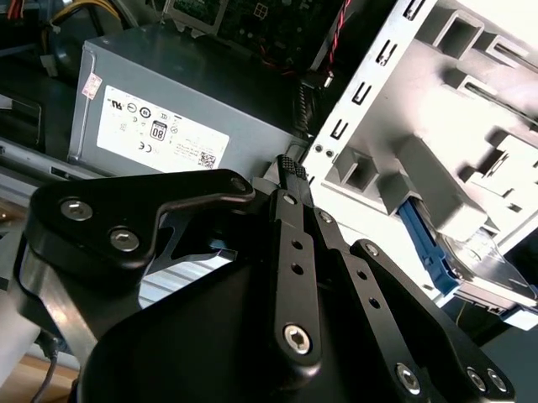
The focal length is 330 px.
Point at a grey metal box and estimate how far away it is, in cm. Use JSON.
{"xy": [210, 91], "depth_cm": 20.1}
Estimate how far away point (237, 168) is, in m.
0.217
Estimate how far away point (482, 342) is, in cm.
185.5
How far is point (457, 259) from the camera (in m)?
0.279
